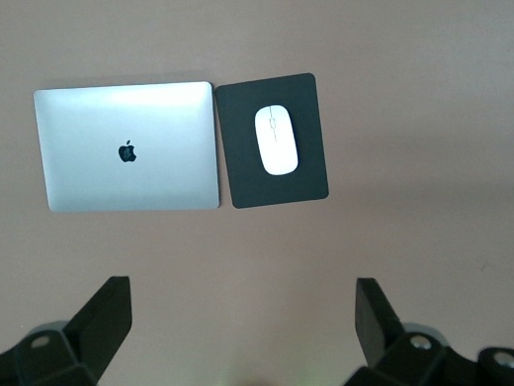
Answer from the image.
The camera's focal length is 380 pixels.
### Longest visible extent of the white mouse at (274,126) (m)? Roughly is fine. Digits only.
0.11

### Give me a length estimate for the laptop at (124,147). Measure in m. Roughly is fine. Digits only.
0.30

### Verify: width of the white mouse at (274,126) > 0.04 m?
Yes.

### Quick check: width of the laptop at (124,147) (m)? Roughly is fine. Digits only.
0.21

